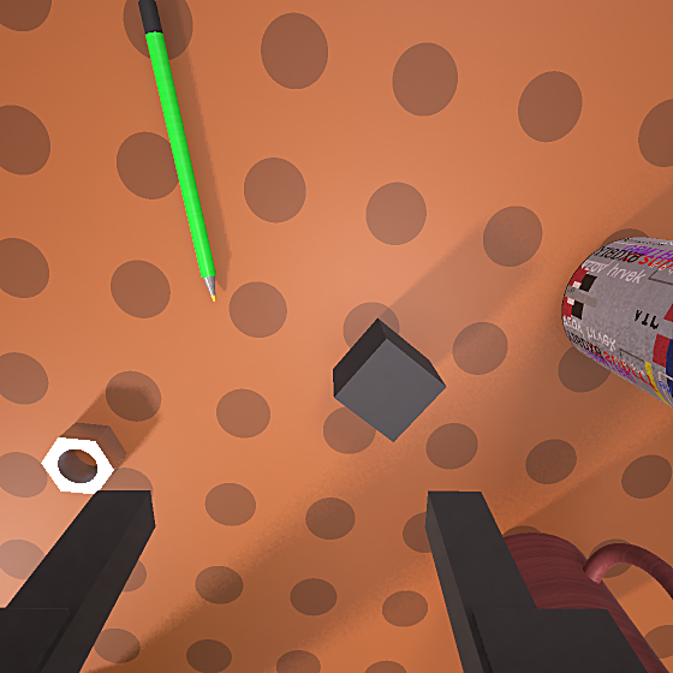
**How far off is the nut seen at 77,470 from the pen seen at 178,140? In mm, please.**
183 millimetres

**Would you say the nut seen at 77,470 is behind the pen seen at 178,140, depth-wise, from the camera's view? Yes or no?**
yes

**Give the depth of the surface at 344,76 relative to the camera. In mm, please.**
206 millimetres

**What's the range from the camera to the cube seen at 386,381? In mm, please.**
209 millimetres

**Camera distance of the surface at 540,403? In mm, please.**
255 millimetres

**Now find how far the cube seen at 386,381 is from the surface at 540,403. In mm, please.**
103 millimetres

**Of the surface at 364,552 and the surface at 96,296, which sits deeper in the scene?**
the surface at 364,552

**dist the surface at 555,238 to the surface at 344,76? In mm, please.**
128 millimetres

